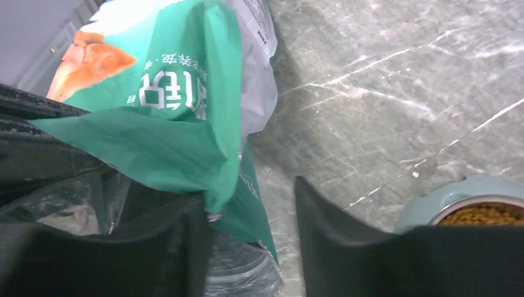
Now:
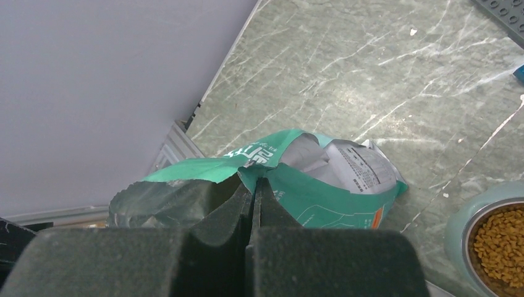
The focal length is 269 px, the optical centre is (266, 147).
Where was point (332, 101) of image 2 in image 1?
[317, 24]
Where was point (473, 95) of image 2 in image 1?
[490, 63]
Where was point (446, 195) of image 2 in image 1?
[415, 175]
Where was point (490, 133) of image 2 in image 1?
[491, 115]
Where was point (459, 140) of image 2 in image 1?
[453, 115]
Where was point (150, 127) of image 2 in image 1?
out of view
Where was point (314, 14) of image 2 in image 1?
out of view
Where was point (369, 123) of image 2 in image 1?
[356, 65]
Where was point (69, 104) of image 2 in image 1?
out of view
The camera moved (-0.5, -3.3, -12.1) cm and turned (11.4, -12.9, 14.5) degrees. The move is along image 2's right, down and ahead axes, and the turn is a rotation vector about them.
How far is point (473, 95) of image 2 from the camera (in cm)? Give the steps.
Match in image 1: (490, 63)
Lens distortion: small
With the camera's turn undone = (490, 63) rotated by (-11.4, 12.9, -14.5) degrees = (565, 37)
Shift in x = 565 - 473 = 92 px
Pixels from centre = 565 - 266 = 299 px
Depth = (focal length * move right - pixels from centre * move ahead) / shift = (269 * (-0.5) - 299 * (-12.1)) / 92 = (-134.5 - (-3617.9)) / 92 = 3483.4 / 92 = 37.9 cm
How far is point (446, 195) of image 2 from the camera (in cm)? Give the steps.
Match in image 1: (415, 175)
Lens distortion: small
With the camera's turn undone = (415, 175) rotated by (-11.4, 12.9, -14.5) degrees = (524, 185)
Shift in x = 524 - 446 = 78 px
Pixels from centre = 524 - 266 = 258 px
Depth = (focal length * move right - pixels from centre * move ahead) / shift = (269 * (-0.5) - 258 * (-12.1)) / 78 = (-134.5 - (-3121.8)) / 78 = 2987.3 / 78 = 38.3 cm
